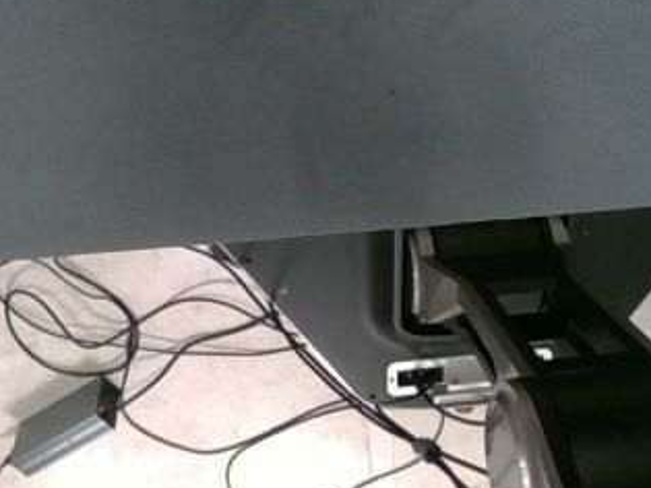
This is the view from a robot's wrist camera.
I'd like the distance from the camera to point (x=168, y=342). 1314mm.
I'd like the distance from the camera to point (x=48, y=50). 195mm.
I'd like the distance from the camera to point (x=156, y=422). 1400mm.
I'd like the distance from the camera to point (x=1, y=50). 194mm.
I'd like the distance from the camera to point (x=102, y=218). 222mm.
